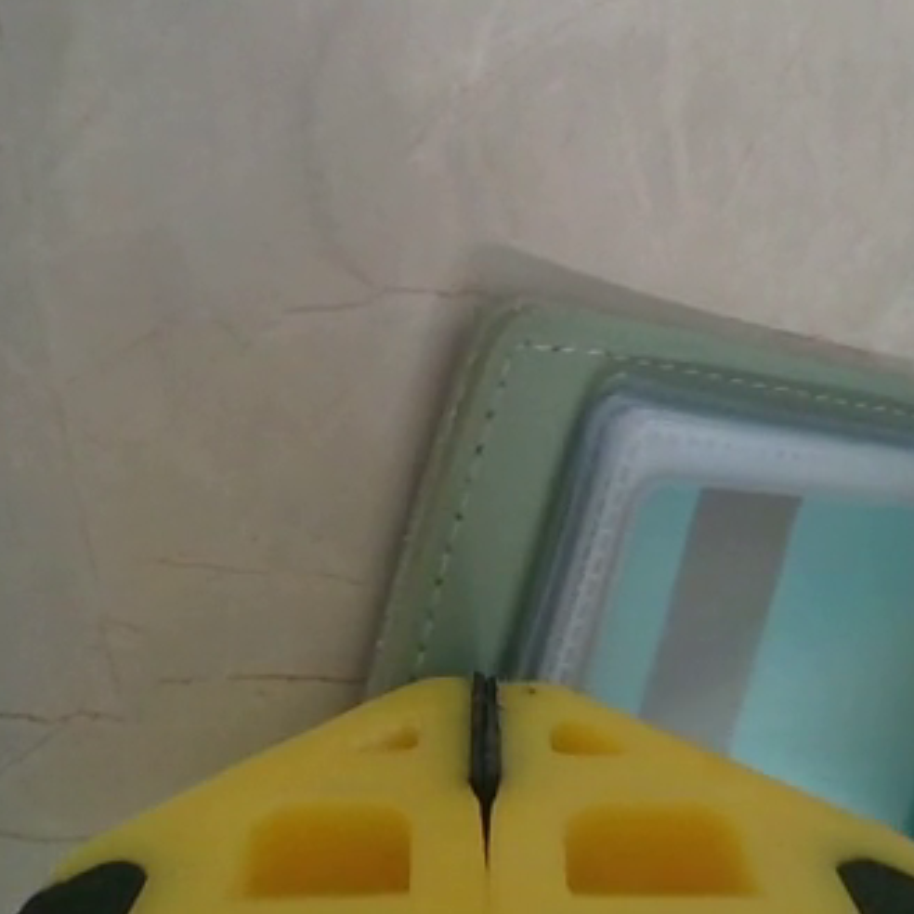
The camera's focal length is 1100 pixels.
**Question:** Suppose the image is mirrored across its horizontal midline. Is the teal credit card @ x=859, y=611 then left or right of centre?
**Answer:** right

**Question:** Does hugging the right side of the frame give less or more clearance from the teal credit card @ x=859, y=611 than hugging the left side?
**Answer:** less

